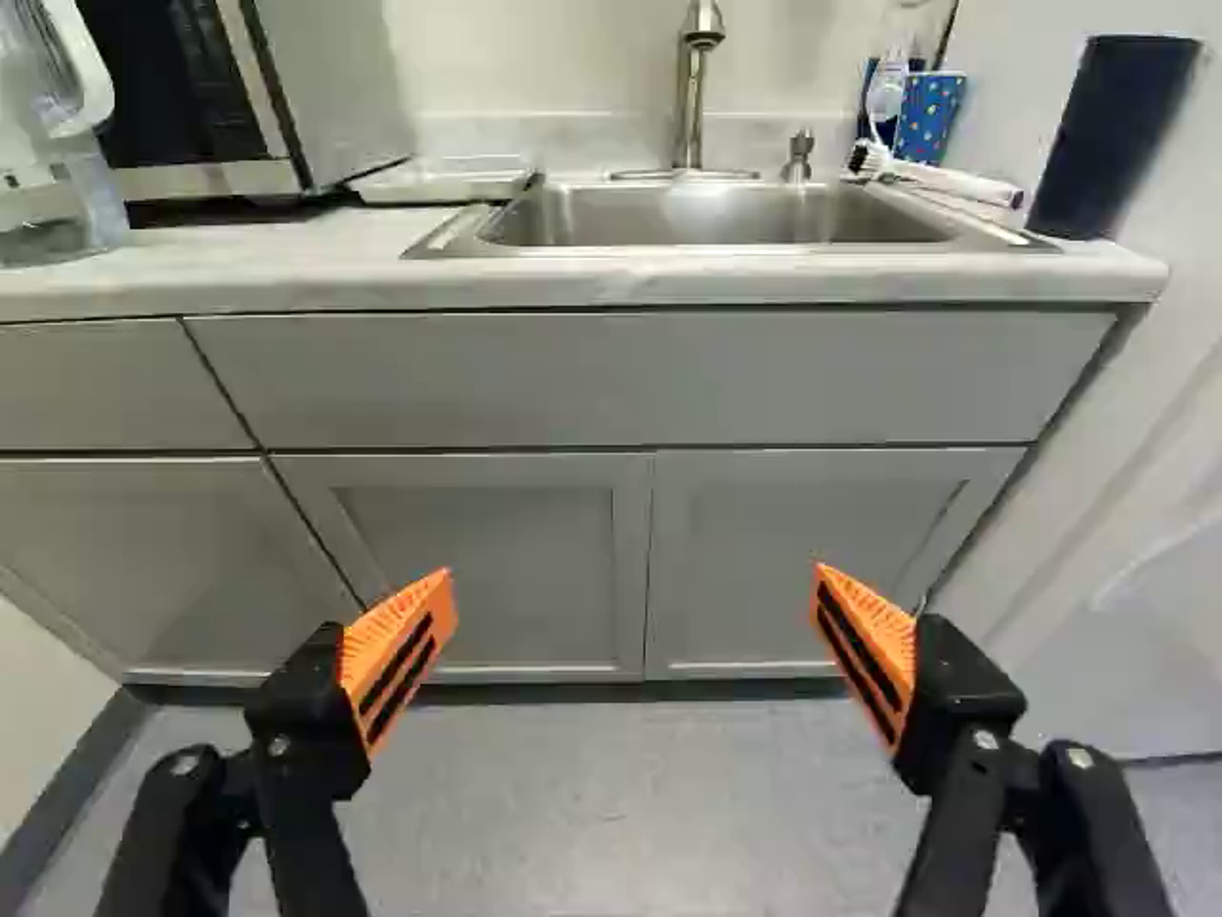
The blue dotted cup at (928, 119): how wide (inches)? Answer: Approximately 3.1 inches.
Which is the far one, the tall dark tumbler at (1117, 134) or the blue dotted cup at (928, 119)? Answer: The blue dotted cup.
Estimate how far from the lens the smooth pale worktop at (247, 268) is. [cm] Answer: Approximately 40.9 centimetres.
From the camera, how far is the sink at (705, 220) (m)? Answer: Approximately 0.787 metres.
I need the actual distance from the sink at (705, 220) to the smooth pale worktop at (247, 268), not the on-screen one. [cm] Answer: Approximately 66.1 centimetres.
